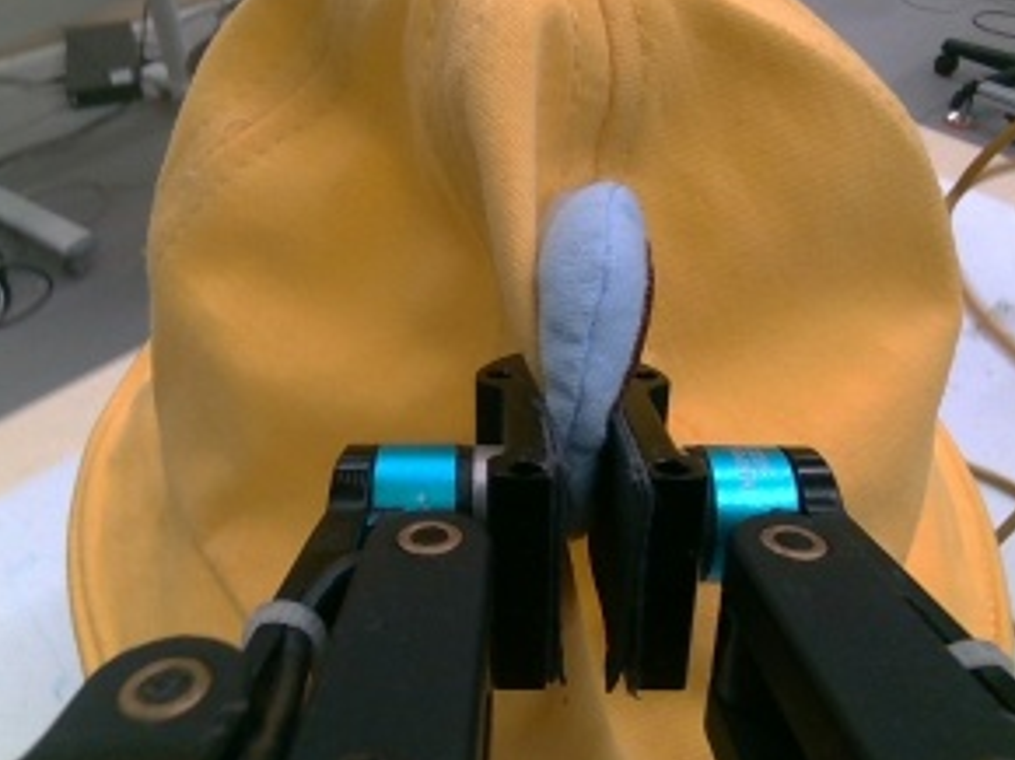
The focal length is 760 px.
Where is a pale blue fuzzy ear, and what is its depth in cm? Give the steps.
Position in the image: (596, 250)
Opposite edges: (544, 357), (638, 357)
Span in the image = 638 - 544 = 94 px
Real span ~ 1.3 cm
Depth = focal length * real span / span in the image = 760 * 1.3 / 94 = 10.5 cm
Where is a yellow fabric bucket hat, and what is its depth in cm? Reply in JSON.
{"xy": [635, 82], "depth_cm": 13.3}
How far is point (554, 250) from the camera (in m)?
0.105
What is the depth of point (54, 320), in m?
1.399
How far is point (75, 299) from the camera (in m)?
1.441
